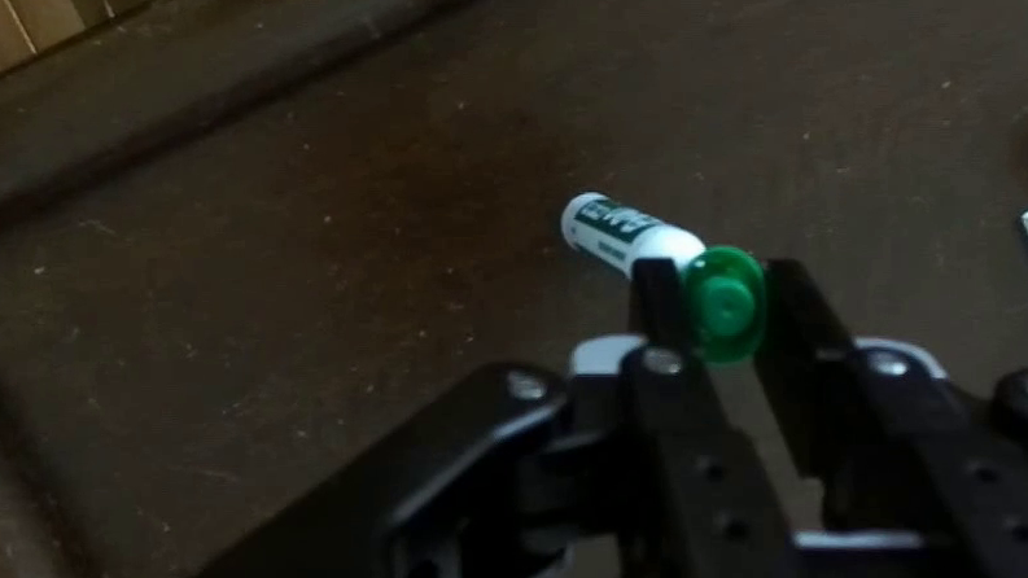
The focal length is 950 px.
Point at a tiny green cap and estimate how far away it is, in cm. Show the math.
Position in the image: (722, 279)
Edge pixels: (717, 246), (738, 359)
Apparent size = √((738 - 717)² + (359 - 246)²) = 115 px
Physical size ≈ 2.0 cm
Distance from the camera = focal length · physical size / apparent size = 950 · 2.0 / 115 = 16.5 cm
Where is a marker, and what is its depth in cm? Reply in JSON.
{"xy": [727, 337], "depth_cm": 16.3}
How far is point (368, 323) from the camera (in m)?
0.284
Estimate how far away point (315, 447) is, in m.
0.284
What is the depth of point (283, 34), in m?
0.261
